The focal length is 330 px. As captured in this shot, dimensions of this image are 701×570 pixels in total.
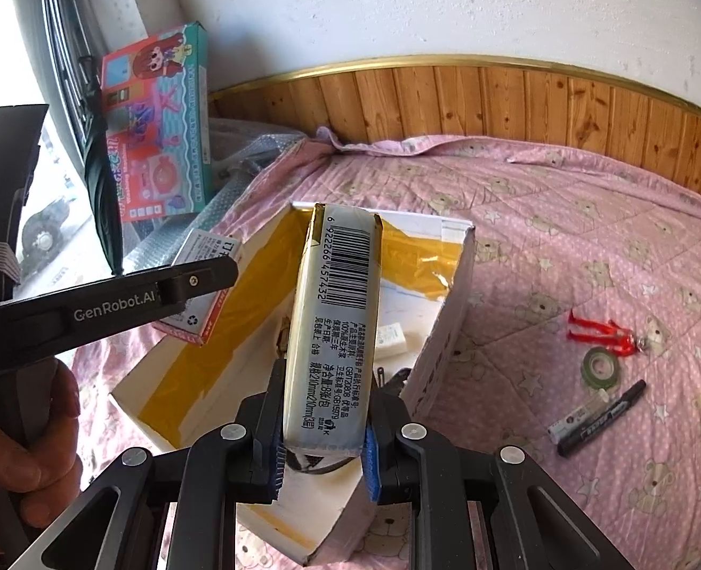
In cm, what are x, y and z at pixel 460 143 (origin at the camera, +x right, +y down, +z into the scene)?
(23.6, -29.2, 61.7)

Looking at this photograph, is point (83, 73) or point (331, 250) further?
point (83, 73)

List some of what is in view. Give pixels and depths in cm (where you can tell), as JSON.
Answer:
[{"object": "marker", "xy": [599, 413]}, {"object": "tissue pack", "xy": [338, 325], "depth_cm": 8.8}, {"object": "pink quilt", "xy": [589, 229], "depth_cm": 43.0}]

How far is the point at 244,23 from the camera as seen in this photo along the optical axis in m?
0.600

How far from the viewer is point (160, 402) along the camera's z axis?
27.1 centimetres

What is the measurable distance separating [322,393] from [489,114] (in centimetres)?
67.3

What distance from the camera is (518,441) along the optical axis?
9.93 inches

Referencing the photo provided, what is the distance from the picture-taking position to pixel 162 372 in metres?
0.271

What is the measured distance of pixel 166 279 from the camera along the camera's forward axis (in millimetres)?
110

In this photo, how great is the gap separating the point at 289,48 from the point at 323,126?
221 mm

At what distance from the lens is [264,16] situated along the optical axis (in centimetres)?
57.3

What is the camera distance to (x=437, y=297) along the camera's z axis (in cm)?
38.8

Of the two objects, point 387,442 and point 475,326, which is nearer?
point 387,442

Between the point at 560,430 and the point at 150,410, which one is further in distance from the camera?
the point at 150,410

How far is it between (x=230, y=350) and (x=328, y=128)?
608 mm

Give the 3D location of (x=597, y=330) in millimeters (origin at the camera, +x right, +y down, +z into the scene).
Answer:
(294, 53, 305)

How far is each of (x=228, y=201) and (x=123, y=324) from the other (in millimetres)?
626

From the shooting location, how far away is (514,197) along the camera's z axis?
512 mm
